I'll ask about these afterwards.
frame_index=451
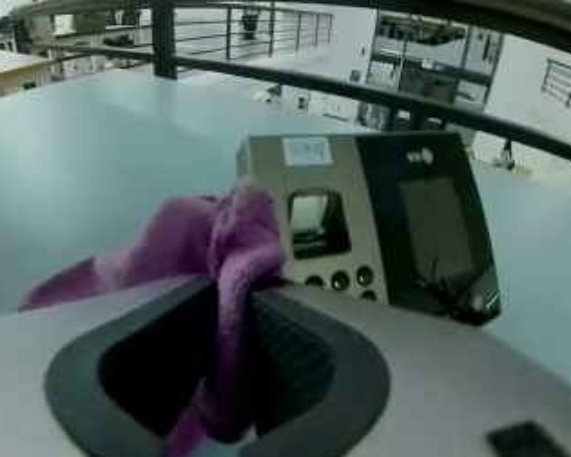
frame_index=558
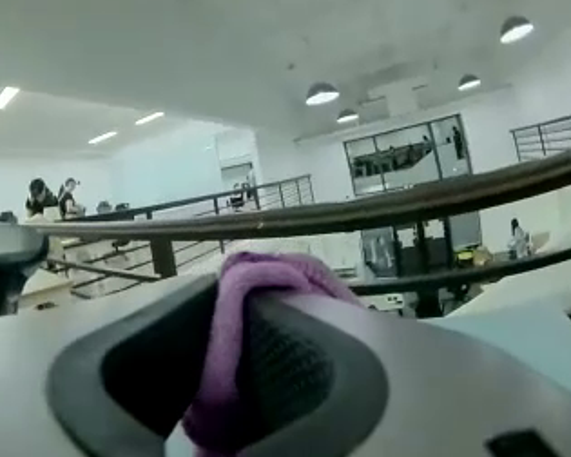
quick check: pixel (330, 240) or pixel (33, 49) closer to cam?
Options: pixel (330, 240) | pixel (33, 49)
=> pixel (33, 49)
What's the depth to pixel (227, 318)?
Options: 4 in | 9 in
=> 4 in
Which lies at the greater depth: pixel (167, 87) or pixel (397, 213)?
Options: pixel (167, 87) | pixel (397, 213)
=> pixel (167, 87)
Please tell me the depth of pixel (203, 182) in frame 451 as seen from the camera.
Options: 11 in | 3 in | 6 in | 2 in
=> 11 in
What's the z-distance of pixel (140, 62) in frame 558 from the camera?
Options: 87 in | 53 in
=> 87 in
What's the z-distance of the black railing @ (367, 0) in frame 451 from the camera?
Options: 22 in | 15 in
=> 15 in
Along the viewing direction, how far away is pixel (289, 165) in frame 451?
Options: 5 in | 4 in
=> 5 in
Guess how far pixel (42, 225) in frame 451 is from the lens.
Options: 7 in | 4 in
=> 7 in
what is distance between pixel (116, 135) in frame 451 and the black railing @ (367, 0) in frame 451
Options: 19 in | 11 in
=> 19 in
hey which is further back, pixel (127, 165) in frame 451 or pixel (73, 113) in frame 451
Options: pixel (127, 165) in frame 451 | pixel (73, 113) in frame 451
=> pixel (73, 113) in frame 451
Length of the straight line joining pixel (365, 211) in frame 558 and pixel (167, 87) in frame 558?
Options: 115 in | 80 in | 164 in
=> 115 in
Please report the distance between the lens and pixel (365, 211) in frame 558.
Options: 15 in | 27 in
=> 27 in
